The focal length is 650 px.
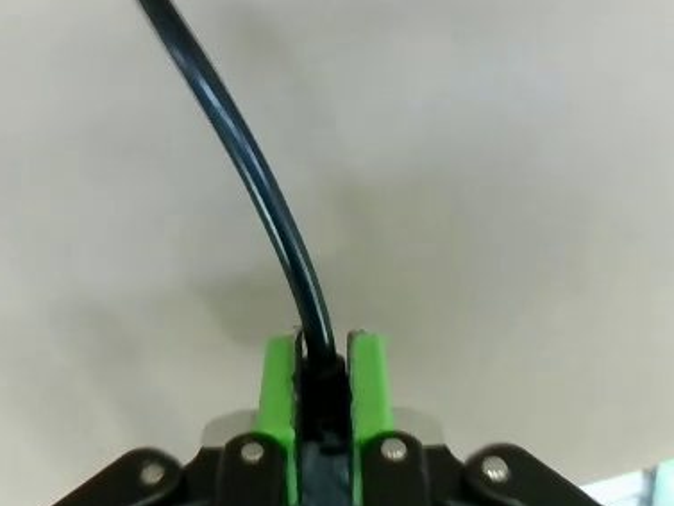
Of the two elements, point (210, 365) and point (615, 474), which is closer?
point (210, 365)

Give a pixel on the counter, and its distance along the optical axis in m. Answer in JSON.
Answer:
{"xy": [592, 115], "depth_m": 0.195}

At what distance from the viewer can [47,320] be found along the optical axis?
0.705 ft

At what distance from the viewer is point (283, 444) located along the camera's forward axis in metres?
0.107

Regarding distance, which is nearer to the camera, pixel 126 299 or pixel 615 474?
pixel 126 299

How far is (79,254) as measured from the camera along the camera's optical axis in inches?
8.12

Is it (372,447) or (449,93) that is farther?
(449,93)

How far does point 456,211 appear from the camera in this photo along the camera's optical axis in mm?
205

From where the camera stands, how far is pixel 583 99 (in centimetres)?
19.3

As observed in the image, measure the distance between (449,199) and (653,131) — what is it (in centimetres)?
7.4

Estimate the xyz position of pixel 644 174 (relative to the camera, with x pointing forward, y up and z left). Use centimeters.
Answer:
(20.2, 2.5, -10.4)

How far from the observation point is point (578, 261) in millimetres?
212

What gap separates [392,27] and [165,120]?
7.5 centimetres

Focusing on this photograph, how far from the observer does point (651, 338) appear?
224 mm

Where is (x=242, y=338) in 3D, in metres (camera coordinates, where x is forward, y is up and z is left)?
(0.218, -0.029, 0.032)

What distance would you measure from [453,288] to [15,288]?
0.152 metres

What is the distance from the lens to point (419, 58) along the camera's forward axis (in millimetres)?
188

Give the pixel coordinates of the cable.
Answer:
[206, 95]

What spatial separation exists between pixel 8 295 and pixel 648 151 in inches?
8.96
